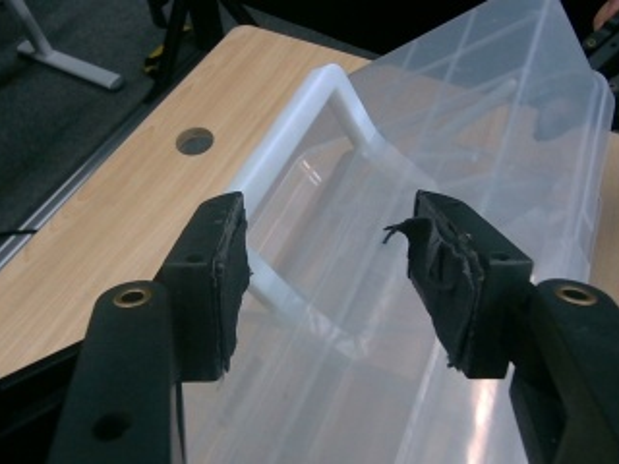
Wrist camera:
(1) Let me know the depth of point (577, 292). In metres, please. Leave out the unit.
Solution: 0.075
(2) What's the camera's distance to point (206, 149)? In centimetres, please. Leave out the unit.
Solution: 53.9
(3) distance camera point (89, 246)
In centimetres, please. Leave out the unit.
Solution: 46.1
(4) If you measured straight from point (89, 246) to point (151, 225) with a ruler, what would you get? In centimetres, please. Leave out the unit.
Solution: 7.1
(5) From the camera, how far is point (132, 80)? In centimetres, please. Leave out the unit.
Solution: 158.5
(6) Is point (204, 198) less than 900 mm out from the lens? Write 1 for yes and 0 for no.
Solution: 1
